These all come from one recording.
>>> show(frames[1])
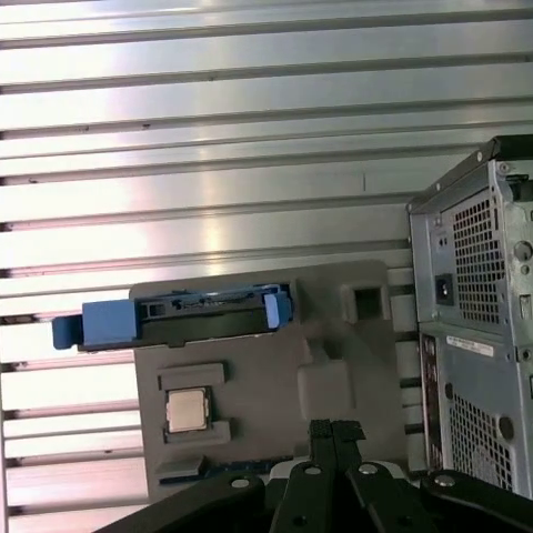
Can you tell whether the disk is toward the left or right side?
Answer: left
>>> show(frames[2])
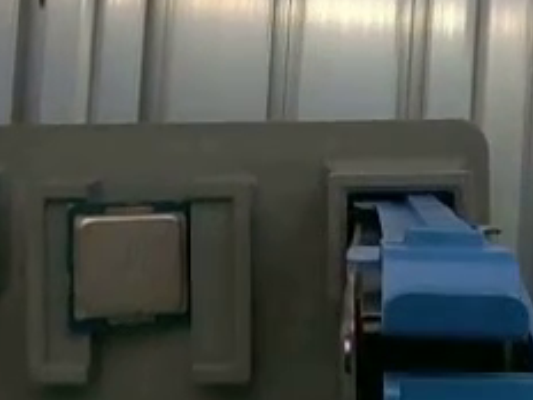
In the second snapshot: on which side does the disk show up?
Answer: right
